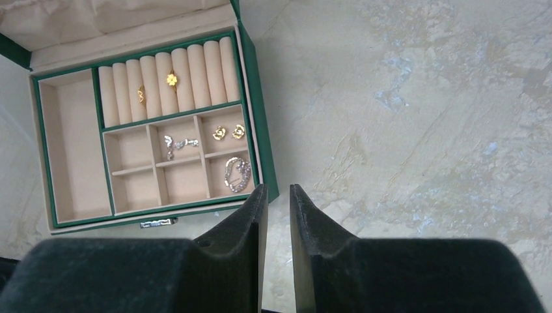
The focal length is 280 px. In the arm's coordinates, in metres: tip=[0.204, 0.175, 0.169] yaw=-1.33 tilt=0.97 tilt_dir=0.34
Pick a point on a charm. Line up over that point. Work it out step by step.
Charm: at (238, 133)
Going straight down, the gripper lands at: (301, 184)
Error right in the picture ≈ -0.056 m
Error up in the picture ≈ 0.051 m
Picture right, in the arm's axes = (cos(yaw), sin(yaw)) = (cos(-1.33), sin(-1.33)) = (0.238, -0.971)
Picture up, in the arm's axes = (-sin(yaw), cos(yaw)) = (0.971, 0.238)
Move = error right × picture right + error up × picture up = -0.056 × (0.238, -0.971) + 0.051 × (0.971, 0.238) = (0.036, 0.067) m
Target = tip + move = (0.204, 0.175) + (0.036, 0.067) = (0.240, 0.242) m
Length of the move = √(0.036² + 0.067²) = 0.076 m
Lined up to begin with (within 0.02 m)? 0.076 ≥ 0.02, so no
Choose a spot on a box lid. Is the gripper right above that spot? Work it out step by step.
Box lid: at (43, 24)
Going straight down, the gripper lands at: (301, 184)
Error right in the picture ≈ -0.224 m
Error up in the picture ≈ 0.146 m
Picture right, in the arm's axes = (cos(yaw), sin(yaw)) = (cos(-1.33), sin(-1.33)) = (0.238, -0.971)
Picture up, in the arm's axes = (-sin(yaw), cos(yaw)) = (0.971, 0.238)
Move = error right × picture right + error up × picture up = -0.224 × (0.238, -0.971) + 0.146 × (0.971, 0.238) = (0.088, 0.252) m
Target = tip + move = (0.204, 0.175) + (0.088, 0.252) = (0.292, 0.427) m
Length of the move = √(0.088² + 0.252²) = 0.267 m
Lined up (within 0.02 m)? 0.267 ≥ 0.02, so no
